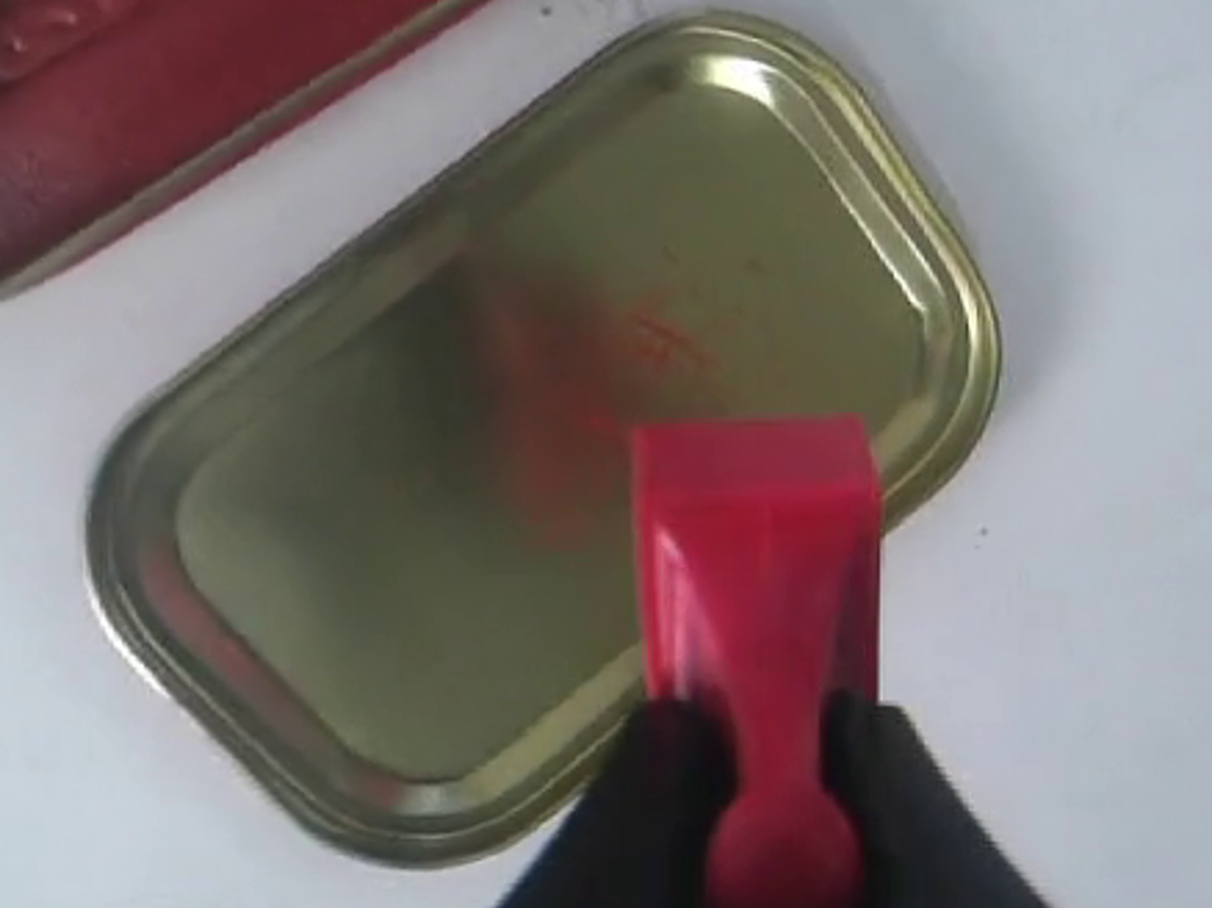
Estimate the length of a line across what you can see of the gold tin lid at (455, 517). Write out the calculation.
True span ≈ 13.5 cm
Opposite edges: (207, 726), (897, 149)
Span in the image = √((897 - 207)² + (726 - 149)²) = 899 px
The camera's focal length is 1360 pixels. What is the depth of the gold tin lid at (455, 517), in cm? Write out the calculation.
Depth = focal length · true span / span in the image = 1360 · 13.5 / 899 = 20.4 cm
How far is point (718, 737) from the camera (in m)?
0.105
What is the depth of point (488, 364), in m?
0.208
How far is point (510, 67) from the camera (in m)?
0.203
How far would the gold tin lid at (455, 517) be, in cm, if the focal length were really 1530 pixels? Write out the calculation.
Depth = focal length · true span / span in the image = 1530 · 13.5 / 899 = 23.0 cm
